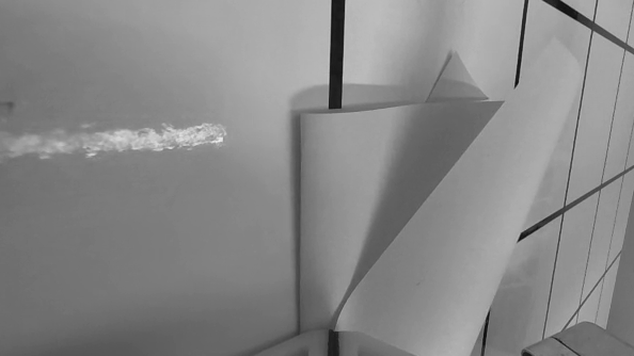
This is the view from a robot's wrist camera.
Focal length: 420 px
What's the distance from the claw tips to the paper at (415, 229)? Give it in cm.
3.3 centimetres
